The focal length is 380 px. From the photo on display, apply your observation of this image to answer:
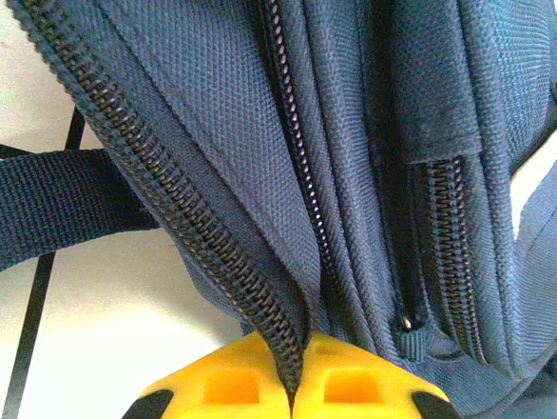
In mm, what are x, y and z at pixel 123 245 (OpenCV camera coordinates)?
(-52, 12, 128)

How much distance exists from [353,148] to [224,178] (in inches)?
0.99

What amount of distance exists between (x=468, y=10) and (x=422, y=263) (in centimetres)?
5.0

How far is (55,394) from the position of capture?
0.111 m

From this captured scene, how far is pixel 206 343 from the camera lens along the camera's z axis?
148 mm

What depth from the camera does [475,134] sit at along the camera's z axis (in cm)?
6.8

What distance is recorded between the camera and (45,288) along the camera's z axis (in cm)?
11.1

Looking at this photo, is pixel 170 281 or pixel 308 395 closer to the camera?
pixel 308 395

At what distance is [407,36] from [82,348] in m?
0.123

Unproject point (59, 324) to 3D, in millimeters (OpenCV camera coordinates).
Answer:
(-66, 34, 113)

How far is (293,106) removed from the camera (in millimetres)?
68

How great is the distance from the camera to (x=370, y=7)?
0.230 ft

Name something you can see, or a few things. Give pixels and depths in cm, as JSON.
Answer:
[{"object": "zip tape", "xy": [270, 313], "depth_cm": 6.4}]

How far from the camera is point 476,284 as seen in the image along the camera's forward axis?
3.11 inches

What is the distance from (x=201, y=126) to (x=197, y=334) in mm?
106

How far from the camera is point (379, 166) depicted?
78mm

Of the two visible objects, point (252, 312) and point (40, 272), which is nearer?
point (252, 312)

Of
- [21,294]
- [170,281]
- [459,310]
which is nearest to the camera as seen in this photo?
[459,310]
